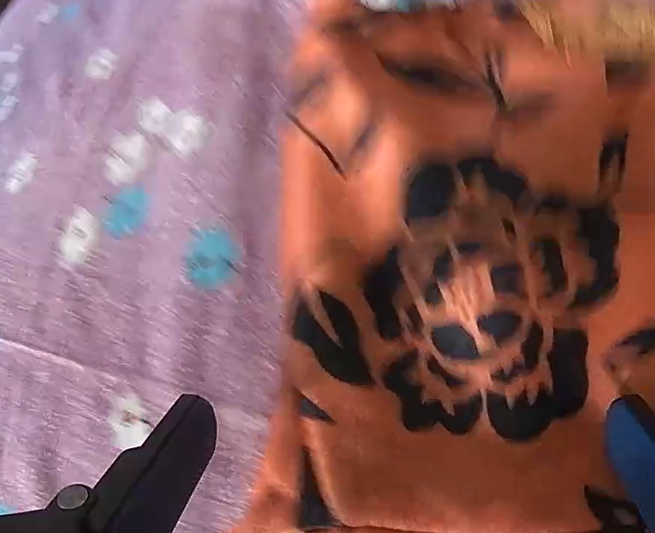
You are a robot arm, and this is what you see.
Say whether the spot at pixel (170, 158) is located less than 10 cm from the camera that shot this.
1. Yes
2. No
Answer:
2. No
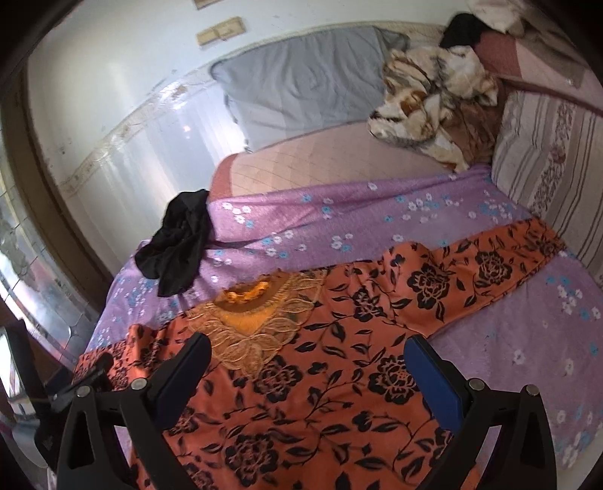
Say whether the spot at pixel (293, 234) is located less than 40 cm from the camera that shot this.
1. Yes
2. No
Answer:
2. No
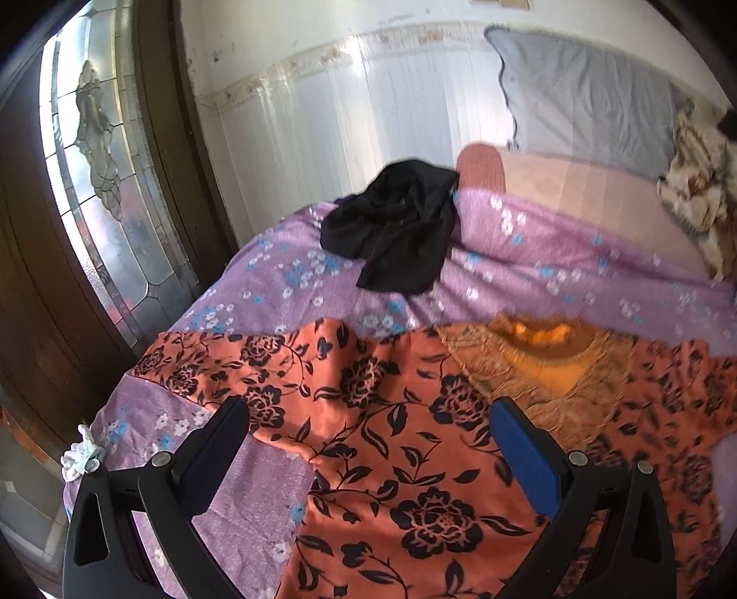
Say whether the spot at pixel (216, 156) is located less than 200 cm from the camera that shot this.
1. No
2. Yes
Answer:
2. Yes
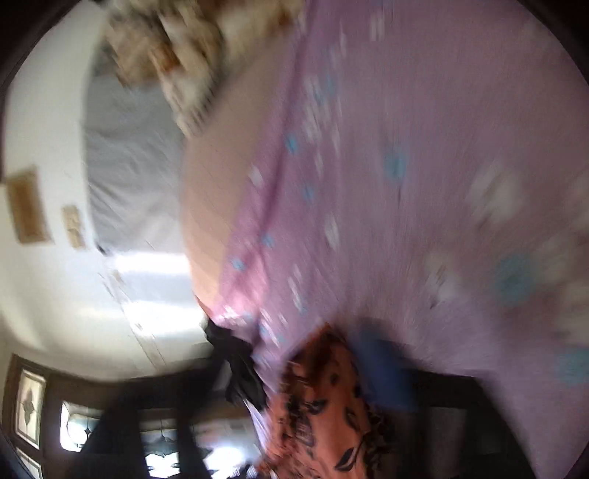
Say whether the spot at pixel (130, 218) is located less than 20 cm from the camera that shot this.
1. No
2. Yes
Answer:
1. No
